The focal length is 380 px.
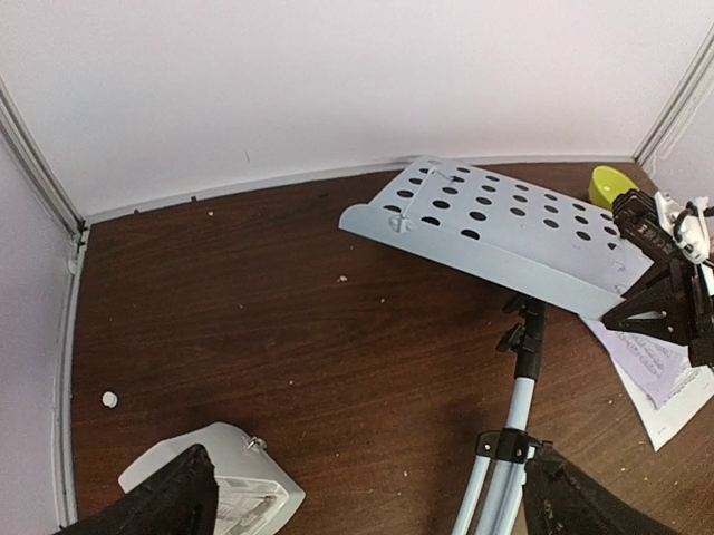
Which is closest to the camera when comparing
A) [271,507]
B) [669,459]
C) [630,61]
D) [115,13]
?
[271,507]

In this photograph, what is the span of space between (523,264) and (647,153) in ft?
2.44

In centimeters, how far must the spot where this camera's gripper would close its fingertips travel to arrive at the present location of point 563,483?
5.0

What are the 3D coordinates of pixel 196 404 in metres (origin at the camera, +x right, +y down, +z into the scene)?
(-0.182, 0.134, 0.360)

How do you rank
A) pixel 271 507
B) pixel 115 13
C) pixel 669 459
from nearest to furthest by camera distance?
pixel 271 507 < pixel 115 13 < pixel 669 459

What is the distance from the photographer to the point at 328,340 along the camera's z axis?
1.364 ft

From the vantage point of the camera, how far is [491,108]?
21.27 inches

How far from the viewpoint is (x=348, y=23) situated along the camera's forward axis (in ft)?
1.25

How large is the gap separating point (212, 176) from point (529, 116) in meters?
0.53

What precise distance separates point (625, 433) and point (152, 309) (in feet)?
2.02

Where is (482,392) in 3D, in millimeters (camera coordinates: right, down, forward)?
(130, 129, 397)

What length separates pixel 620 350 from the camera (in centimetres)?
43.6

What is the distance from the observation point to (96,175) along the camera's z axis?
1.446ft

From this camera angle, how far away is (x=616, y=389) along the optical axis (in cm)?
40.7

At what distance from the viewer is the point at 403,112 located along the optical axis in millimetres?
512

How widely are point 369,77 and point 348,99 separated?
0.142 ft

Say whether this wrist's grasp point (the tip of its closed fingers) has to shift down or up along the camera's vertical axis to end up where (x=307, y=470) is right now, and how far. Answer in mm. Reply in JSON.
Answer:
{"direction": "down", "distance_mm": 138}

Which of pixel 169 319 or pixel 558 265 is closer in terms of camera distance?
pixel 558 265

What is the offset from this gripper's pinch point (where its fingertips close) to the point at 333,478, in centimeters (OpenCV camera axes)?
(-3.5, 14.5, 24.3)

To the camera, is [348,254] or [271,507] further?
[348,254]

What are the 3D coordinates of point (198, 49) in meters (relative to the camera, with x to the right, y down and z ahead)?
(-0.198, -0.269, 0.354)

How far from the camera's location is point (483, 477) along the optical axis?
297mm

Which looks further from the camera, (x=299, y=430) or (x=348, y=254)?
(x=348, y=254)

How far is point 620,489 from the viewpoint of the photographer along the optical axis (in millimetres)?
336

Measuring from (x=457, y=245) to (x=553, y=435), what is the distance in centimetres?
26.0

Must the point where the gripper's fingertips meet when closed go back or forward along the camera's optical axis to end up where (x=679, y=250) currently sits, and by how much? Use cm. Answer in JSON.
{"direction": "forward", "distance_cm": 9.6}

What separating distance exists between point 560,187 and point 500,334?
34.1 centimetres
